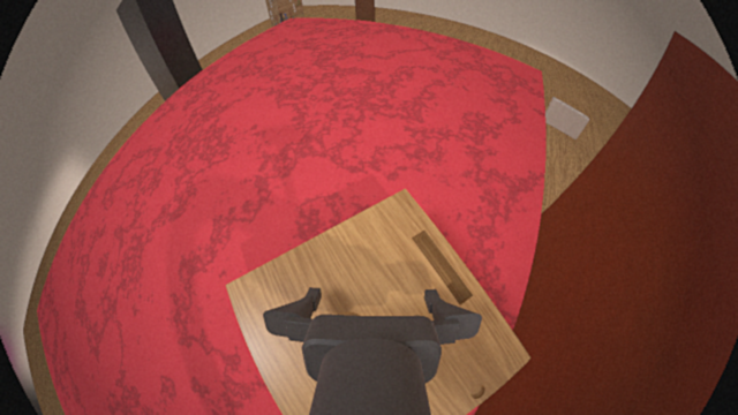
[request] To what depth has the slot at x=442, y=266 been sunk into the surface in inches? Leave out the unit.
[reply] 0.9
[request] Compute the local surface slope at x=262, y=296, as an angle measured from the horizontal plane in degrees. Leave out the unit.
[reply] 0
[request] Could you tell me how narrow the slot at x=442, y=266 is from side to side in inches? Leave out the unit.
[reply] 0.6
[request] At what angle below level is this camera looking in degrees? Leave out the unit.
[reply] 60
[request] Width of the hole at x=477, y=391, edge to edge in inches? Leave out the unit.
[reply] 0.5
